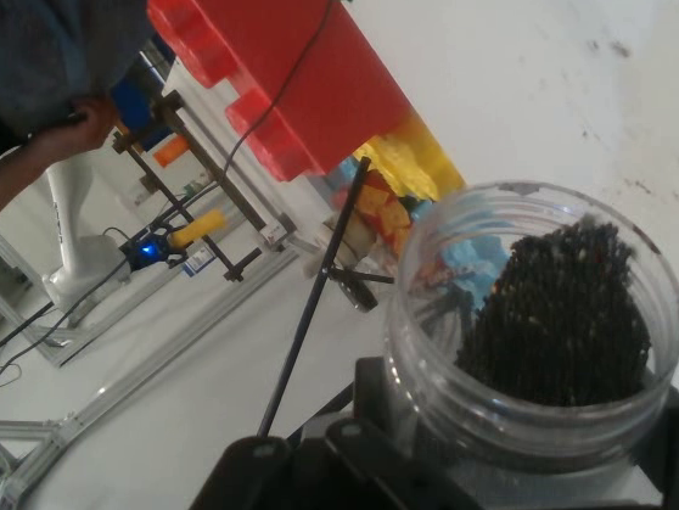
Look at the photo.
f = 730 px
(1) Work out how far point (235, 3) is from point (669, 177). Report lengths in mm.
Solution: approx. 602 millimetres
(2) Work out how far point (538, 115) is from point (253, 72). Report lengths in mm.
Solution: approx. 477 millimetres
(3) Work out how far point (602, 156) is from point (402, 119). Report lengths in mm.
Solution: approx. 517 millimetres
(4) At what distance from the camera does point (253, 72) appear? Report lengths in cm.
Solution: approx. 88.5 centimetres
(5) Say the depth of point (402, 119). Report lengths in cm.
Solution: approx. 95.5 centimetres
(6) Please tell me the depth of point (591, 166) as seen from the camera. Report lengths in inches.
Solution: approx. 18.7 inches
